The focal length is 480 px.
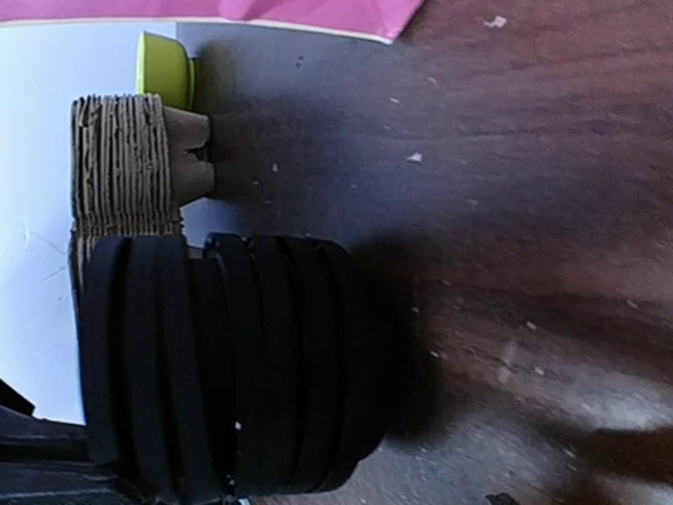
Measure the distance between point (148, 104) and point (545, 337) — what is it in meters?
0.327

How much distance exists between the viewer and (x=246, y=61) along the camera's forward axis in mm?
279

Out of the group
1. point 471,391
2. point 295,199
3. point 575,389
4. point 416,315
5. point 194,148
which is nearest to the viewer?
point 575,389

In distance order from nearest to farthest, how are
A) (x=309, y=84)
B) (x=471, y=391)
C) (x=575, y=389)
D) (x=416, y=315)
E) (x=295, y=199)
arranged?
(x=575, y=389) → (x=471, y=391) → (x=416, y=315) → (x=309, y=84) → (x=295, y=199)

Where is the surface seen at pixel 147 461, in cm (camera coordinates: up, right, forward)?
(-5.2, -4.7, 10.7)

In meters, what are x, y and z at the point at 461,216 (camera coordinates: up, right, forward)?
(0.009, 0.032, 0.122)

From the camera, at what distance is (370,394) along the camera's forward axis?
13.3cm

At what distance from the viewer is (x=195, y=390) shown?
0.364ft

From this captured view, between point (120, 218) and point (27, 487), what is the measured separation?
25.8cm

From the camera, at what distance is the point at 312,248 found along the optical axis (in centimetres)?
15.0

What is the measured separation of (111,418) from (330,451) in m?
0.062

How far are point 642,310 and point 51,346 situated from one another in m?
0.696

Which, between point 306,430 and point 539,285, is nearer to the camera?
point 539,285

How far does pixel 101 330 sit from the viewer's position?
0.366ft

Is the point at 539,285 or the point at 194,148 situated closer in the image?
the point at 539,285

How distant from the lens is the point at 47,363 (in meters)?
0.588

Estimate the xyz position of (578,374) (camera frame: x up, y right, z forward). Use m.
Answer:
(-0.025, 0.051, 0.091)

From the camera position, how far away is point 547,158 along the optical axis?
0.095 m

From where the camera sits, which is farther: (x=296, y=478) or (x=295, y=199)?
(x=295, y=199)

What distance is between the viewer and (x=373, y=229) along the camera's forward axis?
0.164 m

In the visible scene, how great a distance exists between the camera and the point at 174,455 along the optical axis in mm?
110

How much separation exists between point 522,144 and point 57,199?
622 millimetres

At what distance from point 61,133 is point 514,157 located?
0.618 m
